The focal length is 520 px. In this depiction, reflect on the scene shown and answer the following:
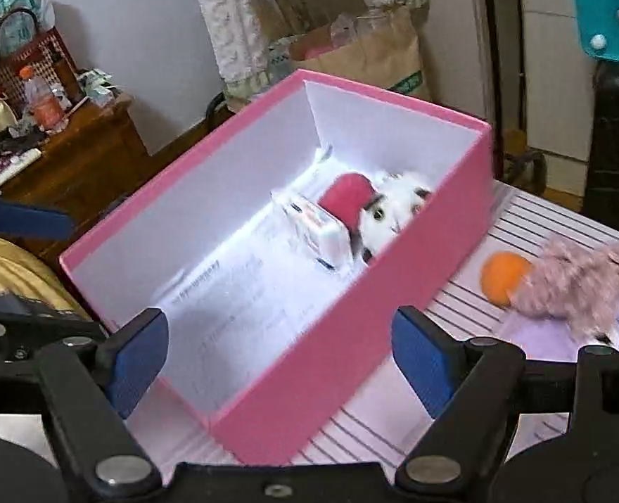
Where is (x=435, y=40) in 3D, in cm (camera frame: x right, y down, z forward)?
(34.9, -56.2, 131.6)

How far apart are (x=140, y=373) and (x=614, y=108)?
0.903 meters

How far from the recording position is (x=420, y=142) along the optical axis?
0.432m

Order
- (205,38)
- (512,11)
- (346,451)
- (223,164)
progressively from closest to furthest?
1. (346,451)
2. (223,164)
3. (512,11)
4. (205,38)

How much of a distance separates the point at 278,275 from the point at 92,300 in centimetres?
16.2

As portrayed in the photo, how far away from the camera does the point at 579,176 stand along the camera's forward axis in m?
1.186

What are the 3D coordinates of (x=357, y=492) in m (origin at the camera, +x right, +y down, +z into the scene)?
(0.006, 0.028, 0.057)

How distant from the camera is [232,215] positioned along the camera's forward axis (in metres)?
0.495

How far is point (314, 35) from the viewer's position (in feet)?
4.143

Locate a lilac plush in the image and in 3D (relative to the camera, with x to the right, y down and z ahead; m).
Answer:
[539, 338], at (0.158, 0.062, 0.336)

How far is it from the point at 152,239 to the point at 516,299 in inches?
11.63

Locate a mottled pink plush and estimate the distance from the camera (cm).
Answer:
(587, 278), 29.6 cm

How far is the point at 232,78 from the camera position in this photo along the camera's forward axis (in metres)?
1.077

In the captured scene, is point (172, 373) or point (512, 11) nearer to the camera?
point (172, 373)

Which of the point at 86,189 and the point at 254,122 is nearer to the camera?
the point at 254,122

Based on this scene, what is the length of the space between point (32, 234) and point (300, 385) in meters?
0.177

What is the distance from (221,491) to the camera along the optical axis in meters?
0.055

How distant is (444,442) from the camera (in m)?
0.066

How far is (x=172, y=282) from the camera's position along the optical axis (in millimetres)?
474
